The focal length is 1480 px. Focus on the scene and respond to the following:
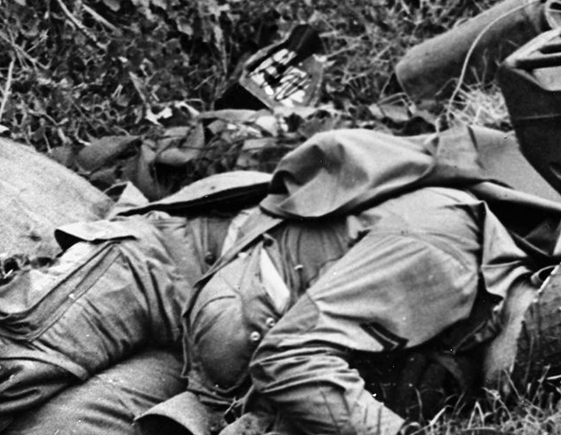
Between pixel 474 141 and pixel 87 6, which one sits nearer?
pixel 474 141

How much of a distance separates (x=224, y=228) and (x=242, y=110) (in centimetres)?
96

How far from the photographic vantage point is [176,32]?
5.65 metres

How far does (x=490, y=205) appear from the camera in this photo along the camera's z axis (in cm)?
413

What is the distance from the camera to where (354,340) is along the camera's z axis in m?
3.72

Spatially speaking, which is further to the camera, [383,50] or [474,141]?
[383,50]

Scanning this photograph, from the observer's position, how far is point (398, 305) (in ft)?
12.4

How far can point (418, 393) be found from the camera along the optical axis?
382 cm

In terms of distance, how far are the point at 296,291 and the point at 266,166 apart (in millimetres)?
853

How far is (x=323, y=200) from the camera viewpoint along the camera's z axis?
13.4 feet

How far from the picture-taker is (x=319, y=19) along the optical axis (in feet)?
18.7

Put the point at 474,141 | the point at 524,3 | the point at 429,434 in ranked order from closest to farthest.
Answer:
1. the point at 429,434
2. the point at 474,141
3. the point at 524,3

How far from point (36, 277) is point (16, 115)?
53.9 inches

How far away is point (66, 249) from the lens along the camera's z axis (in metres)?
4.15

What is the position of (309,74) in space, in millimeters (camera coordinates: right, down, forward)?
(105, -521, 5383)

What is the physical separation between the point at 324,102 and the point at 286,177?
1350 millimetres

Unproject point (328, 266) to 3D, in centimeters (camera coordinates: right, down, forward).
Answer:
(13, 13, 397)

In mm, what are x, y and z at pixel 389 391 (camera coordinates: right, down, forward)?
(283, 450, 3830)

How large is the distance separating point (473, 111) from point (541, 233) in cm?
103

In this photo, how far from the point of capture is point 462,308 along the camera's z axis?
3.82m

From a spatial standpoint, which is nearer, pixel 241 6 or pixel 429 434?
pixel 429 434

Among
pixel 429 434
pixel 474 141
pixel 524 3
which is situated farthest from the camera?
pixel 524 3

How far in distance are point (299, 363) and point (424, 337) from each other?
1.14 feet
